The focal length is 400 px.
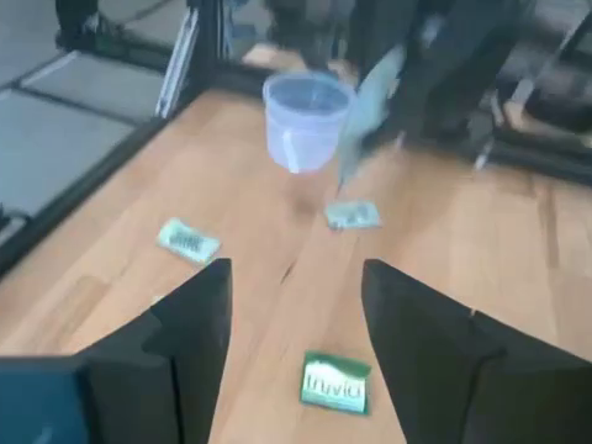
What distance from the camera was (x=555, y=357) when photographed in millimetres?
65

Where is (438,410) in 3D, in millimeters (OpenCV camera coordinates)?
(25, 33, 73)

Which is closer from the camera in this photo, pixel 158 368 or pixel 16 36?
pixel 158 368

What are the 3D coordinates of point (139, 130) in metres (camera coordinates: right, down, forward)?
(-0.206, -0.122, 0.512)

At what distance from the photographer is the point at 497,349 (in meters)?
0.065

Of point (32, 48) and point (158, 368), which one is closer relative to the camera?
point (158, 368)

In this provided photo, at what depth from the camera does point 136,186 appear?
1.439ft

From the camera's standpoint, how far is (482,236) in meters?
0.450

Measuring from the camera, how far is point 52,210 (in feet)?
1.287

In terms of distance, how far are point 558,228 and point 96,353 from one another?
0.526 meters

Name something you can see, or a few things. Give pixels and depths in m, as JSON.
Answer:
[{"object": "packet", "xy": [336, 382], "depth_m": 0.307}]

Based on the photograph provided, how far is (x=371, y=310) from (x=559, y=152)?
566mm

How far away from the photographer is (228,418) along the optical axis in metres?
0.280

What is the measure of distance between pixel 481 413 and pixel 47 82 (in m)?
2.465

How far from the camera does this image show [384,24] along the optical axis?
19.2cm

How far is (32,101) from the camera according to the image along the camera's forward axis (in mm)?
1831

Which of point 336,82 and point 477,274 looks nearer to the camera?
point 477,274

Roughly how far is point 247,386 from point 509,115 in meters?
0.533
